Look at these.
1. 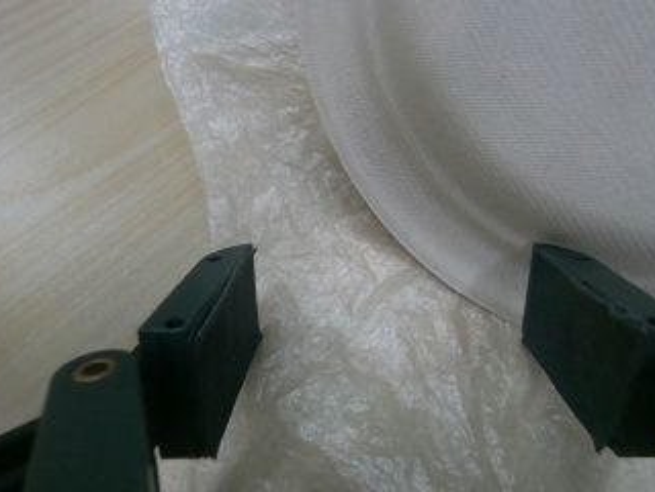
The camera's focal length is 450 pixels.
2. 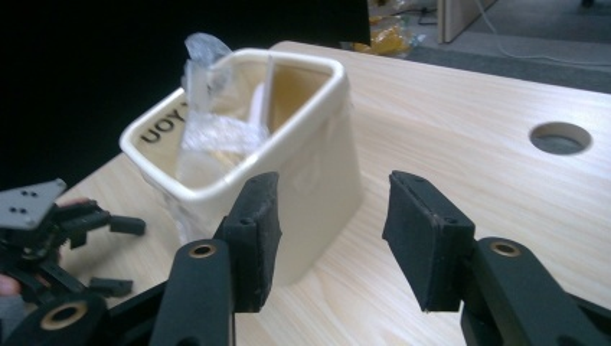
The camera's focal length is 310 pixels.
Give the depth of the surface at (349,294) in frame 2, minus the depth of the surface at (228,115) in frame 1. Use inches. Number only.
4.8
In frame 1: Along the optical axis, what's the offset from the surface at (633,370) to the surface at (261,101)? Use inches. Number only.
3.6
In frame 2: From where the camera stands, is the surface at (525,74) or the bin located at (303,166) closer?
bin located at (303,166)
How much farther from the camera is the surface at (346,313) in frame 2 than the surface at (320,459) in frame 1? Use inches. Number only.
6.5
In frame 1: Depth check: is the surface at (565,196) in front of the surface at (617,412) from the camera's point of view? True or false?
false
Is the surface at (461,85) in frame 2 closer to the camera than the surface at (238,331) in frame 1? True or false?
false
